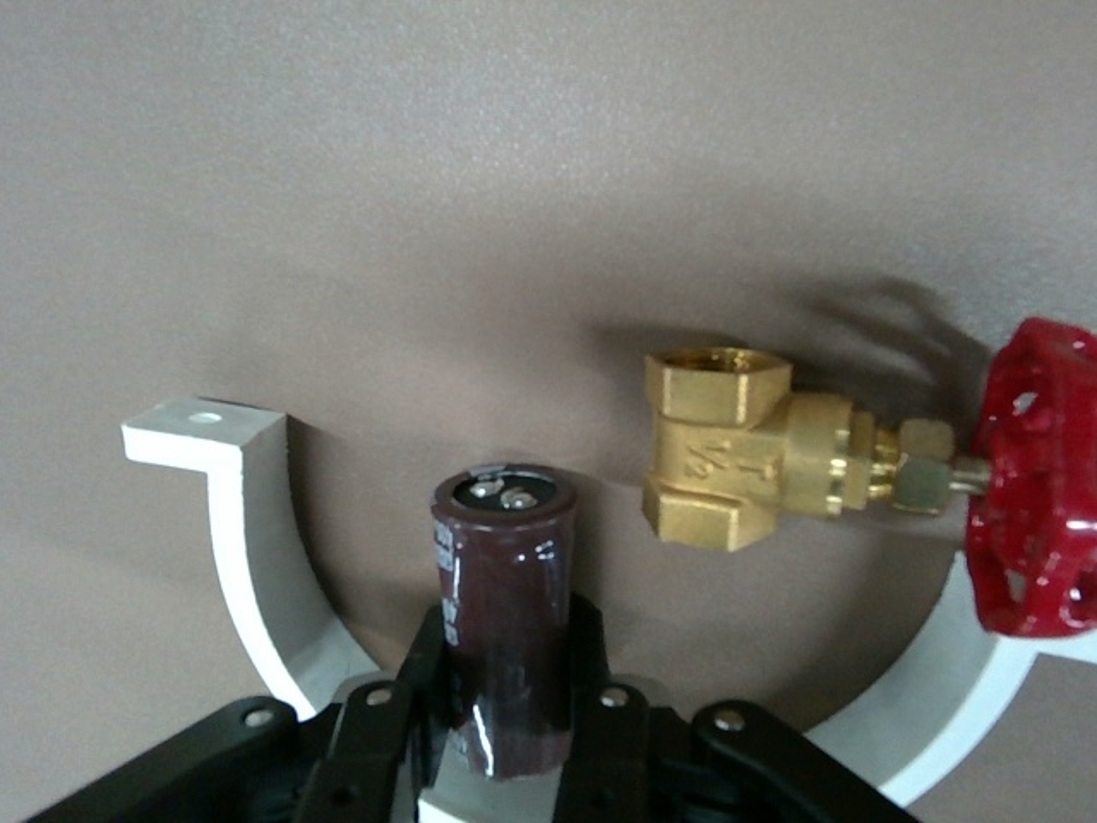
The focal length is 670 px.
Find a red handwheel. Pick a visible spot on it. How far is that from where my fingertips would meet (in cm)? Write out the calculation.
Where the fingertips would meet: at (512, 670), depth ≈ 16.4 cm
Red handwheel: at (1034, 522), depth ≈ 9.6 cm
Forward = object depth − fingertip depth = 9.6 − 16.4 = -6.8 cm
Right of the fingertips ≈ 8.0 cm
Down from the fingertips ≈ -4.7 cm
Total distance = √(forward² + right² + down²) = √((-6.8)² + 8.0² + (-4.7)²) = 11.5 cm
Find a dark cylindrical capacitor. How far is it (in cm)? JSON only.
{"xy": [504, 518], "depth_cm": 12.8}
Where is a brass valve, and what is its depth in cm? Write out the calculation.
Position in the image: (751, 450)
Edges: (655, 447), (953, 454)
Span in the image = √((953 − 655)² + (454 − 447)²) = 298 px
Physical span ≈ 4.9 cm
Depth = focal length × physical span / span in the image = 670 × 4.9 / 298 = 11.0 cm
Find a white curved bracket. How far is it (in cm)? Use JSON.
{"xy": [302, 652], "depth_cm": 15.1}
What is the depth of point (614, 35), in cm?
12.1
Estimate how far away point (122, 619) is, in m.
0.179
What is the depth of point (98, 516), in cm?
17.0
